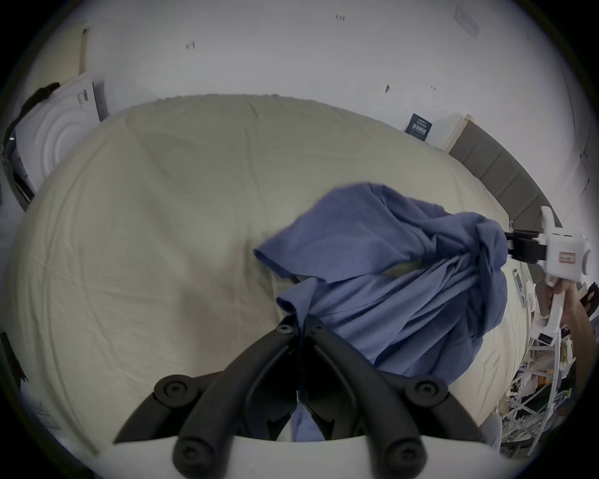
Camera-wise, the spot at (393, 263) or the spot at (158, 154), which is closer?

the spot at (393, 263)

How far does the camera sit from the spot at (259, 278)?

156 millimetres

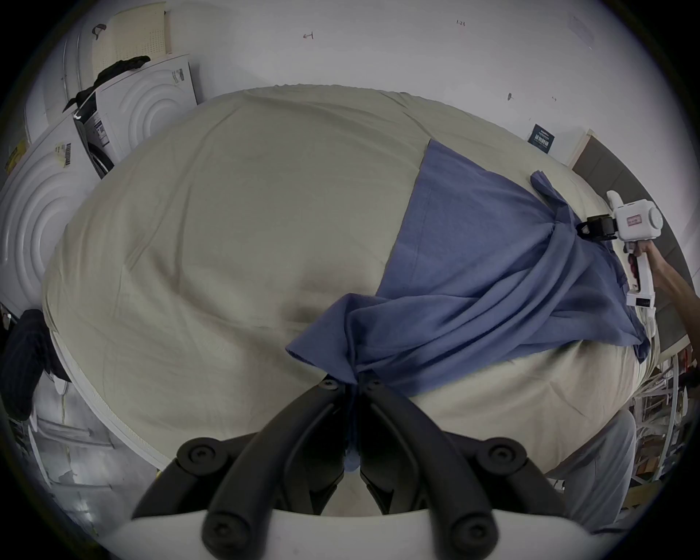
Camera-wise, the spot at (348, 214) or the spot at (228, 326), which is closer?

the spot at (228, 326)

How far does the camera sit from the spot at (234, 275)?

141 millimetres

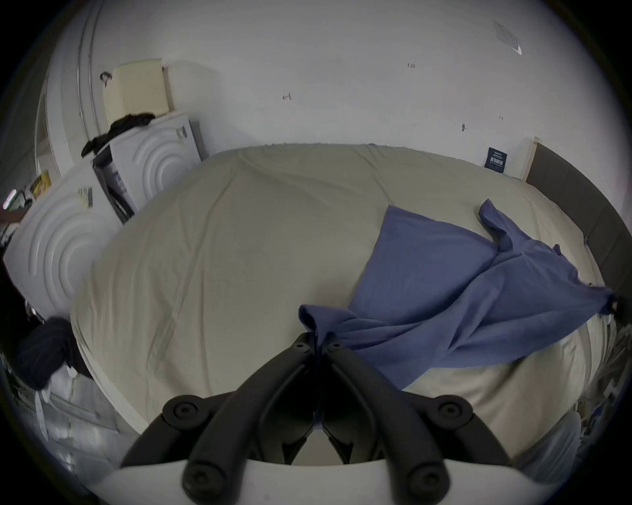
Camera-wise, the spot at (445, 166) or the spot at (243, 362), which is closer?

the spot at (243, 362)

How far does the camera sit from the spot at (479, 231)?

308 millimetres

